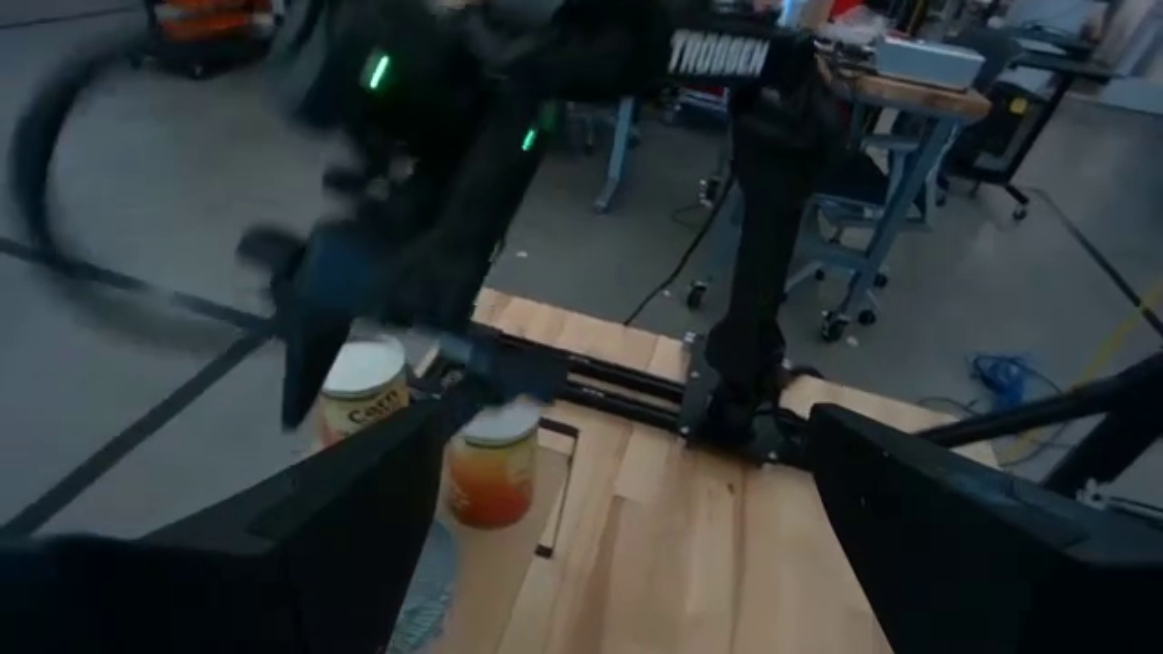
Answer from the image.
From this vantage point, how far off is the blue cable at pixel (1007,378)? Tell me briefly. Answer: Estimated at 237.5cm.
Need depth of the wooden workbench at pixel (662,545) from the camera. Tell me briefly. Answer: Roughly 61.0cm from the viewpoint.
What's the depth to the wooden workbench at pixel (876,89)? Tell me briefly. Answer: About 187.0cm from the camera.
